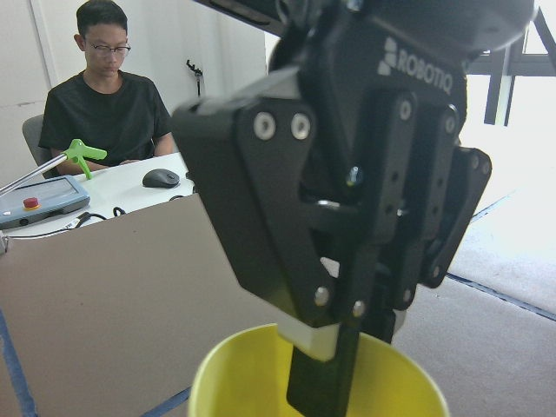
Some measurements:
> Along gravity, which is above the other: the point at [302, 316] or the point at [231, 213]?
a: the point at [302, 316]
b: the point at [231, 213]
b
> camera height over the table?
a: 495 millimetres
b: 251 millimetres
b
